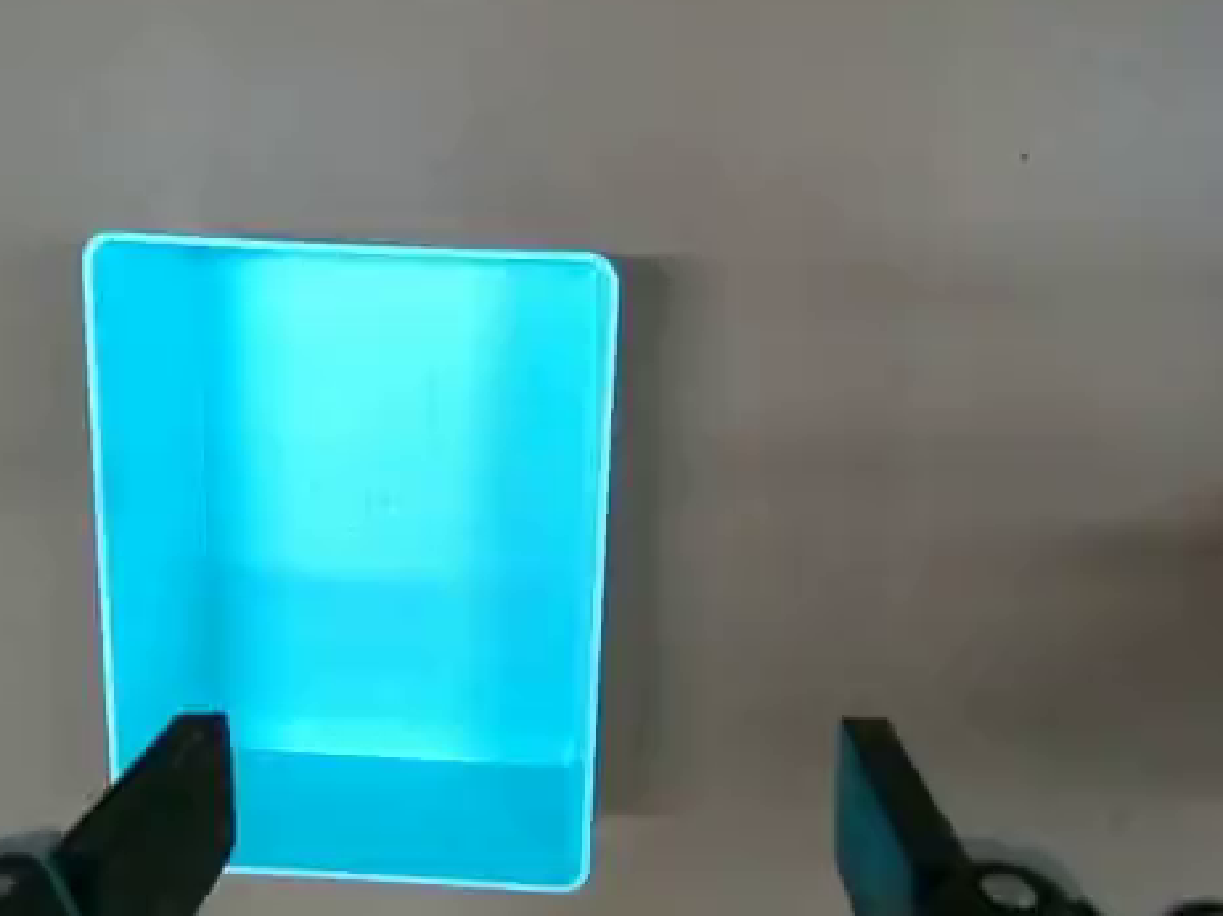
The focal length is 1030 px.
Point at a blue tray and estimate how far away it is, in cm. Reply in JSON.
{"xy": [350, 544], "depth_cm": 58.6}
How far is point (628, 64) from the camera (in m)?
0.531
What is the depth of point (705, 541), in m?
0.582
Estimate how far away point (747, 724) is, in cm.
60.4
